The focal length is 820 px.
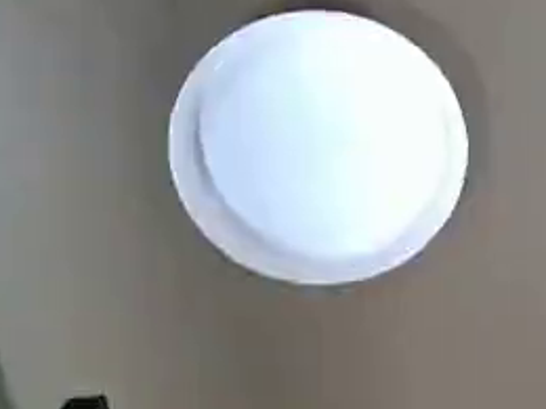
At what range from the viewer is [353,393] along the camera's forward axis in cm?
60.9

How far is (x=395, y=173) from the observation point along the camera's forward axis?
525mm

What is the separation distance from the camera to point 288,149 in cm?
52.7

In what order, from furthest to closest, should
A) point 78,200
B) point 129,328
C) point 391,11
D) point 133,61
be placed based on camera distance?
point 129,328 > point 78,200 > point 133,61 > point 391,11

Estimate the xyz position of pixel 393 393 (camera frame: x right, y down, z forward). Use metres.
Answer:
(0.089, 0.137, 0.605)

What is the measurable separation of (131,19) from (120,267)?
0.17m

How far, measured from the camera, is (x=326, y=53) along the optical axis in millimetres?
494

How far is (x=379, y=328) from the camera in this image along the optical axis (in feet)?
1.91

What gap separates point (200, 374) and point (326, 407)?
9.5 cm

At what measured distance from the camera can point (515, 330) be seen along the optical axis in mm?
569

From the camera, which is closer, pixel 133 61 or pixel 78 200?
pixel 133 61

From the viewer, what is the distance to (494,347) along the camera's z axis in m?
0.58

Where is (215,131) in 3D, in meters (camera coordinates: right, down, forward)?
(-0.035, -0.047, 0.527)

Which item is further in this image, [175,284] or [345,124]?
[175,284]

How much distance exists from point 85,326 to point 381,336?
0.21m

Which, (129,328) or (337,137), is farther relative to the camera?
(129,328)

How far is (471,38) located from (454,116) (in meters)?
0.05

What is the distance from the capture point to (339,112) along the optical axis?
0.51 meters

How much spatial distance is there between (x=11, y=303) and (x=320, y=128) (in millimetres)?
254

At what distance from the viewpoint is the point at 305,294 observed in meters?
0.57

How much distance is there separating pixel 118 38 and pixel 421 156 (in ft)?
0.66

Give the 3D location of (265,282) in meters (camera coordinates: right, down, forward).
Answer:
(-0.003, 0.052, 0.574)

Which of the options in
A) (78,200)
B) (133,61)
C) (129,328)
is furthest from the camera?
(129,328)
